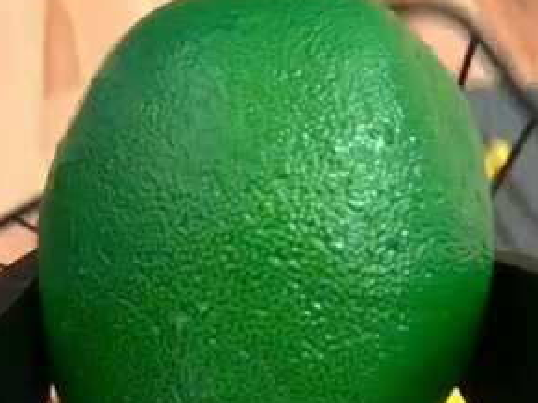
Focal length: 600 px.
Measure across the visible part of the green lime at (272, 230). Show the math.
Physical size: about 6.2 cm
Endpoints: (41, 230), (492, 230)
Apparent size = 492 - 41 = 451 px
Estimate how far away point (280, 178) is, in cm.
7.2
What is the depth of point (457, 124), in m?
0.081
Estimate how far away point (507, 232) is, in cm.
25.9
